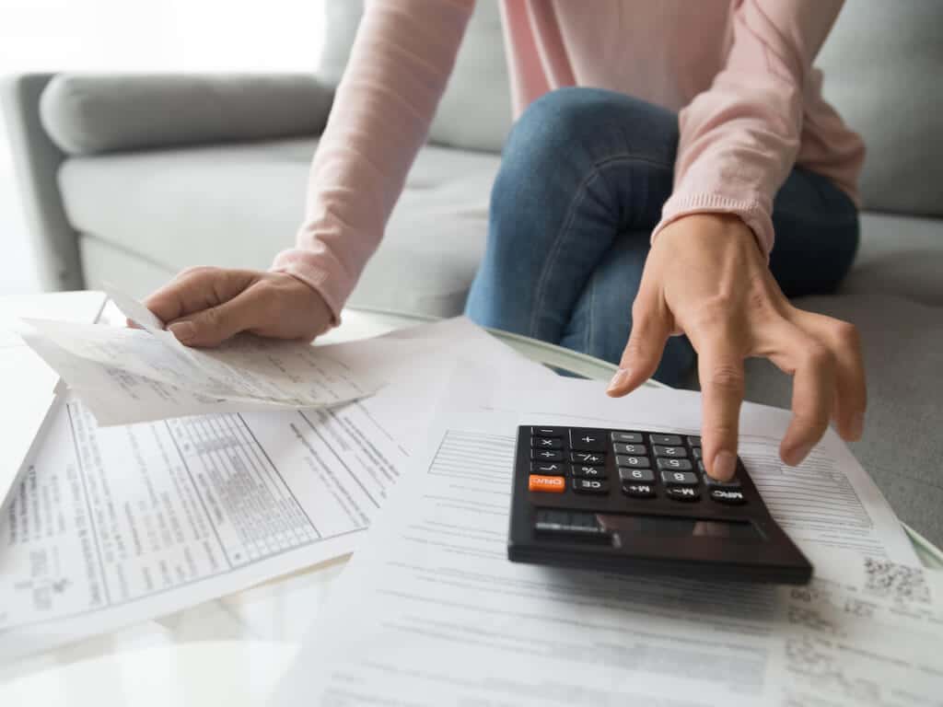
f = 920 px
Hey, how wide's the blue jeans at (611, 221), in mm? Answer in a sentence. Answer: The span of the blue jeans at (611, 221) from edge to edge is 321 mm.
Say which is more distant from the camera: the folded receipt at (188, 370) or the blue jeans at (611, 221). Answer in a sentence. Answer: Between the folded receipt at (188, 370) and the blue jeans at (611, 221), the more distant from the lens is the blue jeans.
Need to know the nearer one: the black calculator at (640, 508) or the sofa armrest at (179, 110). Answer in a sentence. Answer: Looking at the black calculator at (640, 508) and the sofa armrest at (179, 110), what sits nearer the lens is the black calculator.
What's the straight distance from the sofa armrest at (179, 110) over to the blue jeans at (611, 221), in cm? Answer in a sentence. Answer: As the crow flies, the sofa armrest at (179, 110) to the blue jeans at (611, 221) is 105.4 cm.
